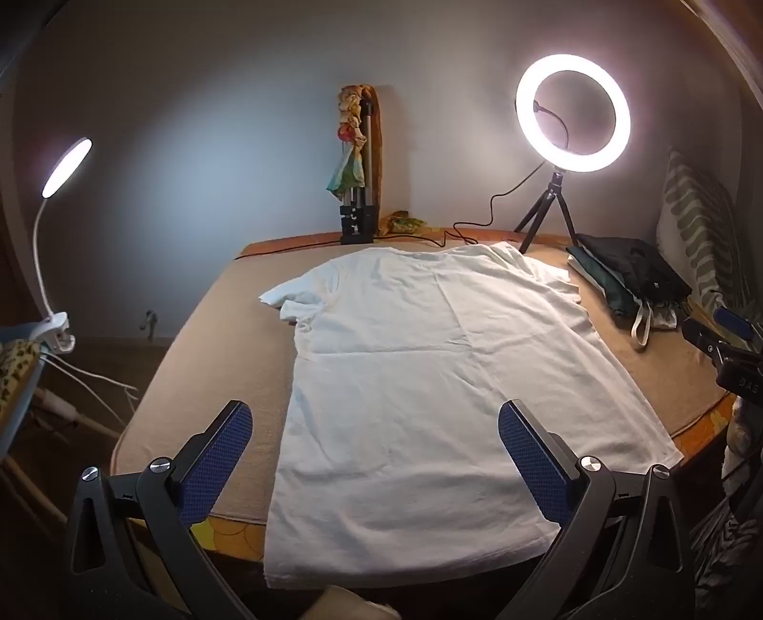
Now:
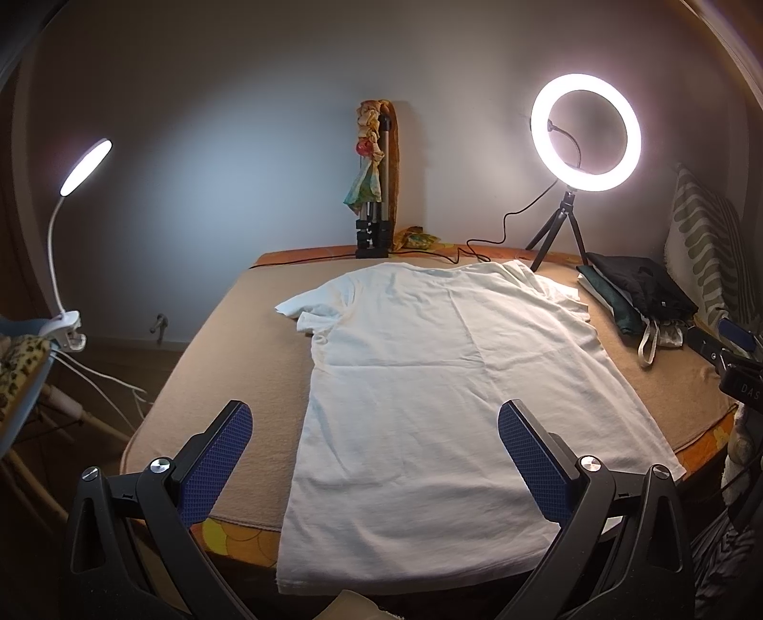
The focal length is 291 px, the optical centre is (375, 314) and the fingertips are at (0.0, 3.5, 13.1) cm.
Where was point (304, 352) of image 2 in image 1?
[288, 340]
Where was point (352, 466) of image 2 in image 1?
[337, 455]
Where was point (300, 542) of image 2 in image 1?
[285, 535]
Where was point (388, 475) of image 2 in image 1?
[374, 464]
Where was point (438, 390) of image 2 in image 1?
[425, 375]
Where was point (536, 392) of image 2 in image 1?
[527, 375]
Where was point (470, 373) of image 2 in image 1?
[458, 357]
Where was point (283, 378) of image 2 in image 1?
[268, 368]
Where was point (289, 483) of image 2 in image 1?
[274, 475]
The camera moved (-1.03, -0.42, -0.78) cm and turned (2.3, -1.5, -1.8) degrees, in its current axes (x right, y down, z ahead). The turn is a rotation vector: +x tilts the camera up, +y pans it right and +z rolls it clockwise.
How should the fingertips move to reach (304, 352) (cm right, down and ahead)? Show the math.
Match in image 1: (288, 340)
Lens distortion: small
Corrected for the turn = (288, 340) rotated by (-2.3, 1.5, 1.8) degrees = (295, 349)
Disparity in x = 295 − 304 = -9 px, too small to triangulate
Depth by eye ≈ 36.7 cm
Right of the camera ≈ -9.2 cm
Down from the camera ≈ 4.9 cm
From the fingertips = (right, down, depth) − fingertips = (-9.2, 4.9, 36.7) − (0.0, 3.5, 13.1) = (-9.2, 1.4, 23.6) cm
Between the fingers? no
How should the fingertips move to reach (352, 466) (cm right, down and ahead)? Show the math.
Match in image 1: (337, 455)
Lens distortion: too large to triangulate
Depth by eye ≈ 23.3 cm
Right of the camera ≈ -2.1 cm
Down from the camera ≈ 13.5 cm
From the fingertips = (right, down, depth) − fingertips = (-2.1, 13.5, 23.3) − (0.0, 3.5, 13.1) = (-2.1, 10.0, 10.2) cm
Between the fingers? no
